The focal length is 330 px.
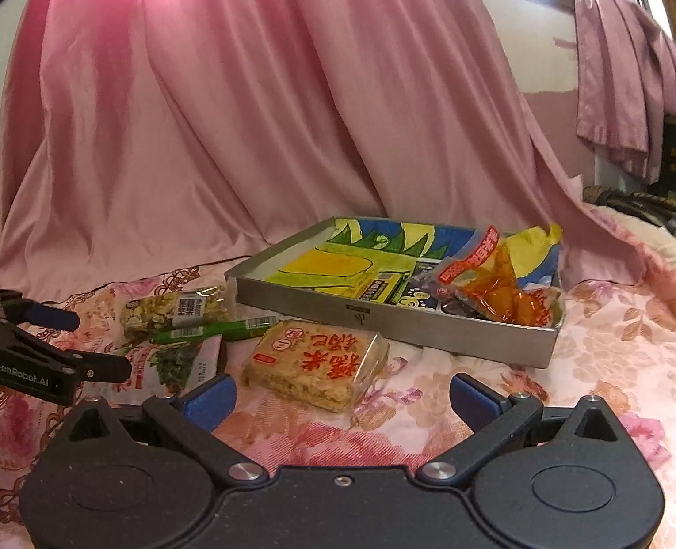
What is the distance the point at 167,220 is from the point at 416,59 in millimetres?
509

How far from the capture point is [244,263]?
404mm

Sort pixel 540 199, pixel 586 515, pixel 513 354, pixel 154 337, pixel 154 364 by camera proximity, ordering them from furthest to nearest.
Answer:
pixel 540 199
pixel 154 337
pixel 154 364
pixel 513 354
pixel 586 515

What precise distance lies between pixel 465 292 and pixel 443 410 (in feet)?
0.353

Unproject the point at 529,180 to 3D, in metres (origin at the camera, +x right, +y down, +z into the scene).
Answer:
(0.274, -0.140, 0.407)

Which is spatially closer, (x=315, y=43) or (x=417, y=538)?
(x=417, y=538)

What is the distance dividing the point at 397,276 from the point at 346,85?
290 millimetres

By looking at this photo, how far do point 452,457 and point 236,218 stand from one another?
56.9cm

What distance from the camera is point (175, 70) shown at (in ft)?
1.361

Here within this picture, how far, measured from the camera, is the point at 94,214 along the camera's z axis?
0.515 metres

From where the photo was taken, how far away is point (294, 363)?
0.243m

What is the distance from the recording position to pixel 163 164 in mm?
553

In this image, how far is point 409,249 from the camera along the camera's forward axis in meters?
0.466

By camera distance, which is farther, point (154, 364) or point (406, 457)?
point (154, 364)

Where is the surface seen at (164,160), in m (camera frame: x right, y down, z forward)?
(-0.334, -0.226, 0.553)

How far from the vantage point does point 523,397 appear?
81mm

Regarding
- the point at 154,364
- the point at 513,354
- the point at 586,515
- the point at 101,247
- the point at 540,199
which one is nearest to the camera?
the point at 586,515

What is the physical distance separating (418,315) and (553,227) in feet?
0.857

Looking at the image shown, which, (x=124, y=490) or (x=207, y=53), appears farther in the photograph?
(x=207, y=53)

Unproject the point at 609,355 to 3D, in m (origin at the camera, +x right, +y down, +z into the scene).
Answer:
(0.242, 0.067, 0.214)

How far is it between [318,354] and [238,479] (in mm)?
200

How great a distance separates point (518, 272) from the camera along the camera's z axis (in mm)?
371

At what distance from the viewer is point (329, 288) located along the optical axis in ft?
1.258
